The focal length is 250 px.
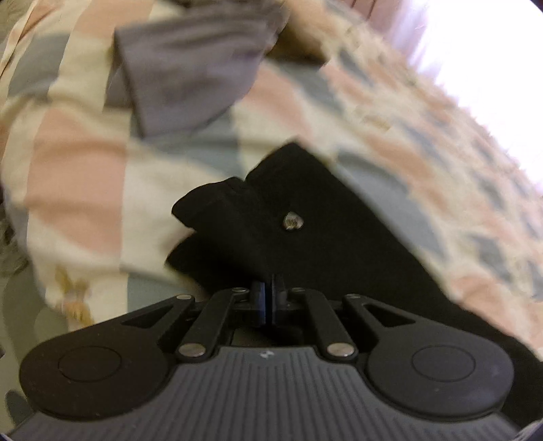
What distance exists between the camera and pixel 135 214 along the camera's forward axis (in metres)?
0.187

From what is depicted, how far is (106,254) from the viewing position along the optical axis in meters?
0.164

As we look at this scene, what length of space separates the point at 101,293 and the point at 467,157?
79.3 cm

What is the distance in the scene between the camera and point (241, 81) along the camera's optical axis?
278mm

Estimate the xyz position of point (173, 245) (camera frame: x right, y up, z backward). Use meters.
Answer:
(-0.072, -0.019, -0.184)

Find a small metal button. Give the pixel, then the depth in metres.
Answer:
[294,221], 0.185 metres

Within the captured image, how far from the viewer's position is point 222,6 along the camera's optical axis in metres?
0.231

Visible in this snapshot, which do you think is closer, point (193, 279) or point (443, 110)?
point (193, 279)

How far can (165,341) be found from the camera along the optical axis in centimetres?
6.7

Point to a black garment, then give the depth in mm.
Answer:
(305, 244), 180 mm

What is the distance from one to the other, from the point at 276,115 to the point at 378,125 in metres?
0.224

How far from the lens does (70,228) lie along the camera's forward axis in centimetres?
15.7

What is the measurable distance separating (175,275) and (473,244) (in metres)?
0.438

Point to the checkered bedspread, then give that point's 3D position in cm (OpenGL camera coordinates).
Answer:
(85,176), at (-15.9, 3.8, -17.8)

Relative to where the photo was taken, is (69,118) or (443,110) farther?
(443,110)

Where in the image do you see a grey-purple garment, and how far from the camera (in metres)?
(190,68), 0.223 metres

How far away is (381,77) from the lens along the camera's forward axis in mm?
597

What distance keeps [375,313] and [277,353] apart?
4.3 cm

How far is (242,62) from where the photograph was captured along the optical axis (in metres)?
0.272

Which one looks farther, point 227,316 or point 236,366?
point 227,316

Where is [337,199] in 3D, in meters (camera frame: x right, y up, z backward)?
(0.055, 0.016, -0.199)
